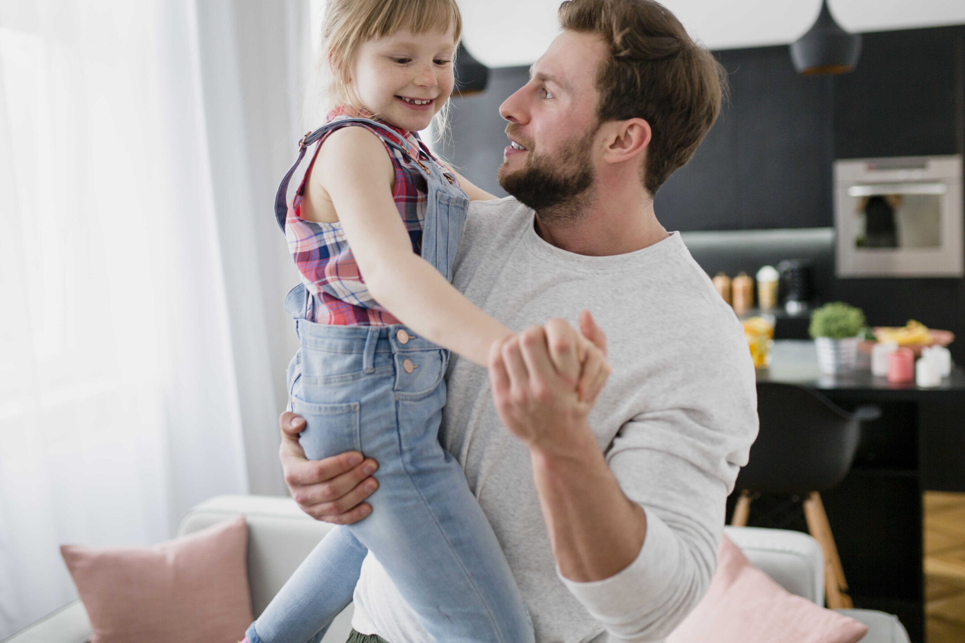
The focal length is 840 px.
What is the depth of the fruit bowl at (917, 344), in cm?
315.4
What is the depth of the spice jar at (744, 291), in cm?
524.2
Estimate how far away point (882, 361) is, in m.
2.994
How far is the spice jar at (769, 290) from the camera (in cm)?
523.8
